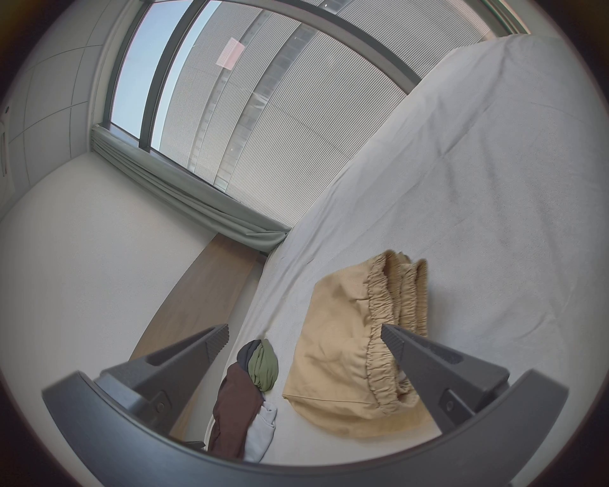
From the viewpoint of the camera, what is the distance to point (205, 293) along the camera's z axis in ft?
3.06

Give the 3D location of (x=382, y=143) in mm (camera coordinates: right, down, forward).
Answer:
(318, -406, 558)

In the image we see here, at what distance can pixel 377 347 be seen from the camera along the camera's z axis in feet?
0.46

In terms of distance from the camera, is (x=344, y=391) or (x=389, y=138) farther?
(x=389, y=138)

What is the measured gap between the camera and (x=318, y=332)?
251 mm

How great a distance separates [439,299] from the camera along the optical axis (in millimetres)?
150

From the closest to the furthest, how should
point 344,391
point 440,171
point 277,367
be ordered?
1. point 344,391
2. point 440,171
3. point 277,367

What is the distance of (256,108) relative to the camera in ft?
2.77

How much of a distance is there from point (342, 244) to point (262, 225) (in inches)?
35.92

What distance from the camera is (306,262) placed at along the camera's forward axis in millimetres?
575

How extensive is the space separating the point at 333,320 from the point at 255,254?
121.4 centimetres

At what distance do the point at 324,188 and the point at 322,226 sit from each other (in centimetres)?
55.4

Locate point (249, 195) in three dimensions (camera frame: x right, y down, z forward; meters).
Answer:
(-0.419, -0.377, 1.205)

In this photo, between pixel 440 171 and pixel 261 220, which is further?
pixel 261 220

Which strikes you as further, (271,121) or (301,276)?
(271,121)

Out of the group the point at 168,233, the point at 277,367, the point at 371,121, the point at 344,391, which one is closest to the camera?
the point at 344,391

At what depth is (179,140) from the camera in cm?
99.9

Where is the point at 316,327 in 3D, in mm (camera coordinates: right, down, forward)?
(22, 145, 267)

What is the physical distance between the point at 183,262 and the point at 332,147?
4.164 ft

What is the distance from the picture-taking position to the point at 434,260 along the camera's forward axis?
18.0 cm

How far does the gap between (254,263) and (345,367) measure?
1235mm

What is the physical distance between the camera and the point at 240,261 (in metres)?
1.24

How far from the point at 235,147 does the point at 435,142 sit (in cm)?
116.6
